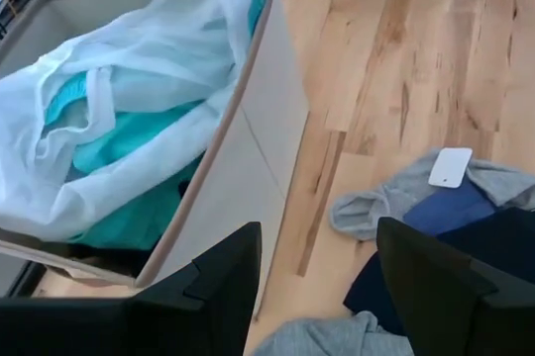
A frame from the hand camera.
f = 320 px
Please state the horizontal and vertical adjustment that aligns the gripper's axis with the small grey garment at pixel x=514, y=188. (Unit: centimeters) 21.0 cm right, 5.7 cm down
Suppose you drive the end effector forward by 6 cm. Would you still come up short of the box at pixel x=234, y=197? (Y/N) Y
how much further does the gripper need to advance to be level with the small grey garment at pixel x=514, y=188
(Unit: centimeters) 19.5 cm
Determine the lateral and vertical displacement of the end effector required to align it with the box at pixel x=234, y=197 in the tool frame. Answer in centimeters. 5.4 cm left, 4.3 cm down
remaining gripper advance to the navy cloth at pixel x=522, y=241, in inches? 5.8 in
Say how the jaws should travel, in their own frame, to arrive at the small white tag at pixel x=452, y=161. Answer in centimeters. 17.0 cm right, 4.5 cm down, 24.4 cm forward
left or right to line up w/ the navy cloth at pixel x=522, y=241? right
